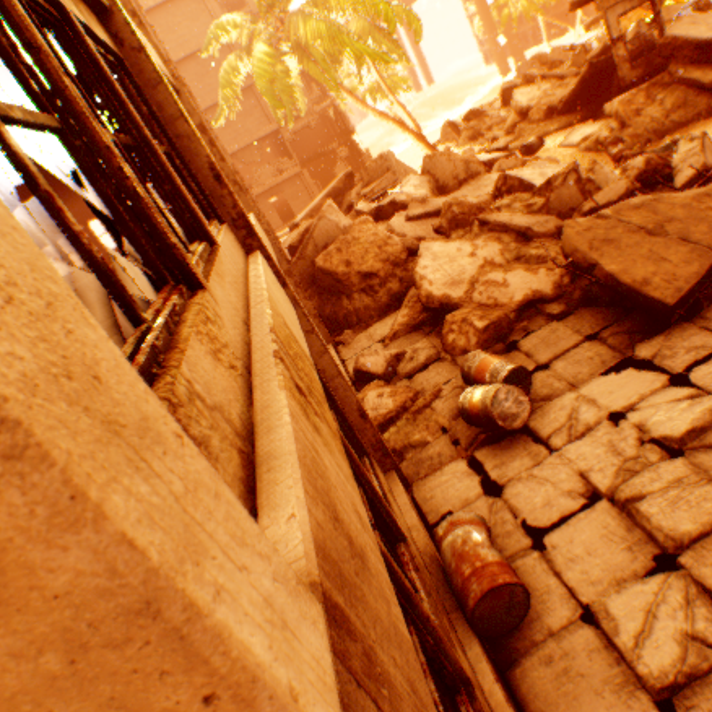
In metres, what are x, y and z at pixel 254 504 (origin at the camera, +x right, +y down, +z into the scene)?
(-0.25, 0.37, 1.36)

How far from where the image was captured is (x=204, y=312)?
201cm

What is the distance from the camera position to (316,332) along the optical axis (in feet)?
18.6

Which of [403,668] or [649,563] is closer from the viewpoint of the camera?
[403,668]

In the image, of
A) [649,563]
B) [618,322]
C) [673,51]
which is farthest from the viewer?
[673,51]

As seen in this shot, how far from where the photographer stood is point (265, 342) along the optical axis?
2.53m

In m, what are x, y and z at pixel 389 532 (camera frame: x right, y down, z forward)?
(0.30, 1.50, 4.56)

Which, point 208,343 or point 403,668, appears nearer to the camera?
point 403,668

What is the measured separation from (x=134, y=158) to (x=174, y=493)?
317 centimetres

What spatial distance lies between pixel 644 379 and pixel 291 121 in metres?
18.8

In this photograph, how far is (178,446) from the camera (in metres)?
0.79

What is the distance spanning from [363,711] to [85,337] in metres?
0.74

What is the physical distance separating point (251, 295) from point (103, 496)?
3135mm

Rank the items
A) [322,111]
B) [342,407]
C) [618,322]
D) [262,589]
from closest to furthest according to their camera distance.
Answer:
[262,589] < [342,407] < [618,322] < [322,111]

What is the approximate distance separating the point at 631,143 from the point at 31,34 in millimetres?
16889

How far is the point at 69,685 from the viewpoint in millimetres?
576

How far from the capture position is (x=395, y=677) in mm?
1214

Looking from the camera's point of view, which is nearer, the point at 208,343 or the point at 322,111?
the point at 208,343

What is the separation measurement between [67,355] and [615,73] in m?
21.4

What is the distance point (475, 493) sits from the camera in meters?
5.91

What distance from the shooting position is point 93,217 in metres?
22.9

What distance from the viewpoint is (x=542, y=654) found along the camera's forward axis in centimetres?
414

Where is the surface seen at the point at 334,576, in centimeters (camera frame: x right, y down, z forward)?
(-5, 49, 119)
